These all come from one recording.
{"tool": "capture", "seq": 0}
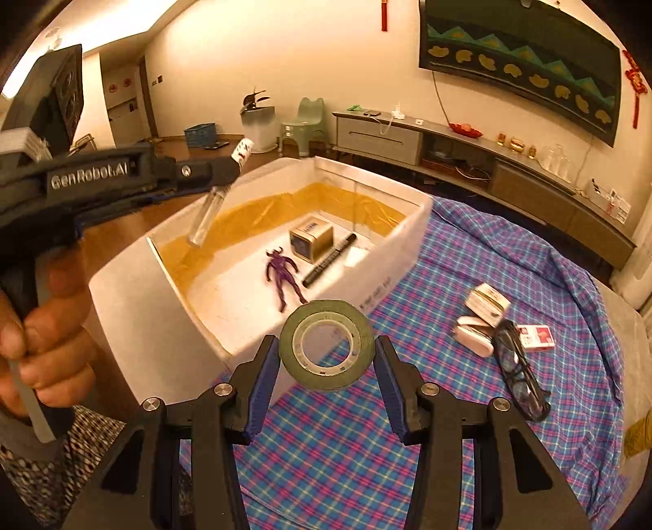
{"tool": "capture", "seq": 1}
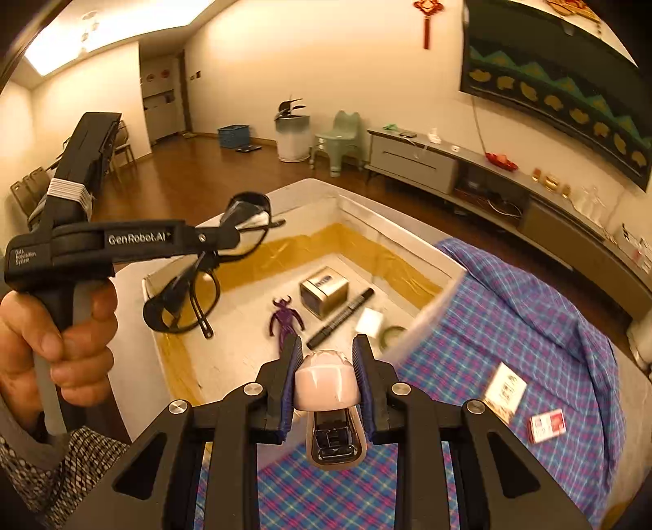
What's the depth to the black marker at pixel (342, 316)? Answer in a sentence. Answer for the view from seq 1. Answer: The camera sees the black marker at pixel (342, 316) at a depth of 33.8 centimetres.
